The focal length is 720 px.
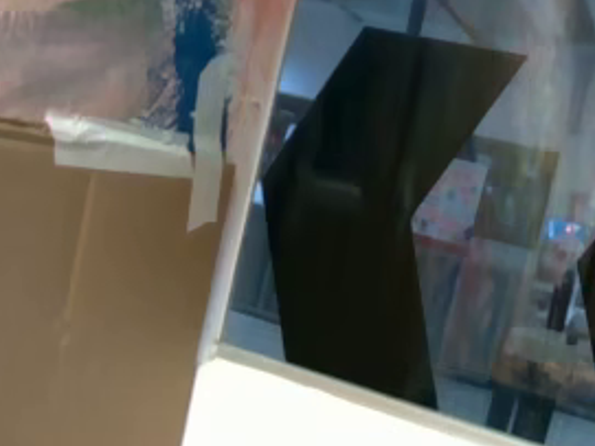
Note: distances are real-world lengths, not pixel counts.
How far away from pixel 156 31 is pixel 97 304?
27.0 centimetres

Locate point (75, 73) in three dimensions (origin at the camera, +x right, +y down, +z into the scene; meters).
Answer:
(-0.183, -0.127, 0.677)

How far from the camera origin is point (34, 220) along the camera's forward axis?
66.7cm

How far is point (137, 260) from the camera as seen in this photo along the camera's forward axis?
0.78m

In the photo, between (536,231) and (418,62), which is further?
(418,62)

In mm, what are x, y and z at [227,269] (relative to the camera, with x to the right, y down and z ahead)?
(-82, 58, 927)

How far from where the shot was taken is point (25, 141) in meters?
0.64

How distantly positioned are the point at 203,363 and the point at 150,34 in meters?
0.40

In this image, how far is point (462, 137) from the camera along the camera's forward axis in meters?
0.82

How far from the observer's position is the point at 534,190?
2.547 feet

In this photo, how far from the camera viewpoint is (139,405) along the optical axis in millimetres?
835

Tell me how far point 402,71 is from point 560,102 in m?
0.19

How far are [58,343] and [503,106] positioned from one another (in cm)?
51.9

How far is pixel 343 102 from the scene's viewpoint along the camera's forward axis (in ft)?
2.92

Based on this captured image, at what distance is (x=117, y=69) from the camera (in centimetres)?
71.3

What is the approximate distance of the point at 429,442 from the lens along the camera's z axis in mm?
805

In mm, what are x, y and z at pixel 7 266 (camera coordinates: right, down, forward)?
(-232, 38, 655)

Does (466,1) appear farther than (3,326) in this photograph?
Yes

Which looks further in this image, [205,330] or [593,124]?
[205,330]

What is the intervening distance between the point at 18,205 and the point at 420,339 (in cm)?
43.8

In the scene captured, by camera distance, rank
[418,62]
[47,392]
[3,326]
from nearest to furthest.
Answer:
1. [3,326]
2. [47,392]
3. [418,62]

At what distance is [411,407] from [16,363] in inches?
16.23

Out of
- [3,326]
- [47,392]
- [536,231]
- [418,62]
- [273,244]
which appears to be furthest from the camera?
[273,244]
